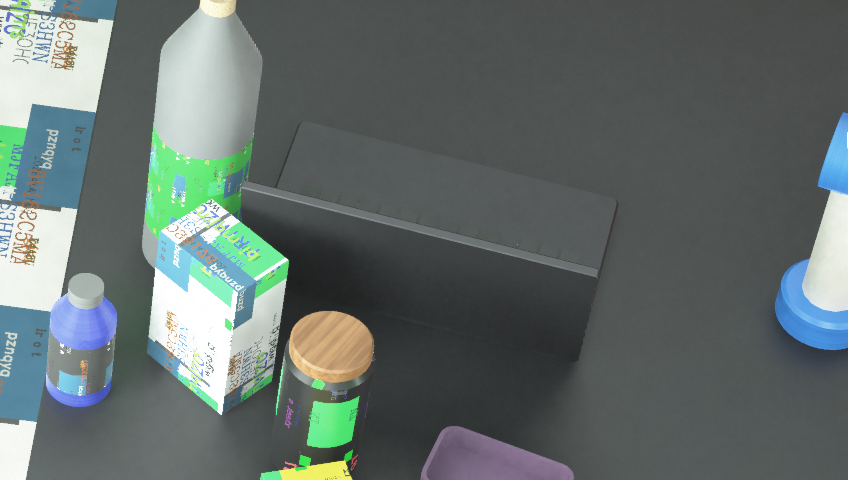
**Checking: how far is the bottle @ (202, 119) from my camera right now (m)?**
The distance from the camera to the bottle @ (202, 119) is 2.84 meters.

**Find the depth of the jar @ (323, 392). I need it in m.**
Seen from the camera, the jar @ (323, 392) lies at a depth of 2.74 meters.

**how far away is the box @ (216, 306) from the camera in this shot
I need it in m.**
The scene depth at the box @ (216, 306) is 2.80 meters.

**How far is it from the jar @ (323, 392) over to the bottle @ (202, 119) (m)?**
The estimated distance from the bottle @ (202, 119) to the jar @ (323, 392) is 0.27 meters.

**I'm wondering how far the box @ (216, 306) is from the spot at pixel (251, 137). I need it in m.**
The spot at pixel (251, 137) and the box @ (216, 306) are 0.18 meters apart.

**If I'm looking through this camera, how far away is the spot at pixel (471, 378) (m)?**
The photo places the spot at pixel (471, 378) at a depth of 2.94 meters.

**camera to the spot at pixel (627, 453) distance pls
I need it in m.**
The z-distance from the camera to the spot at pixel (627, 453) is 2.91 meters.

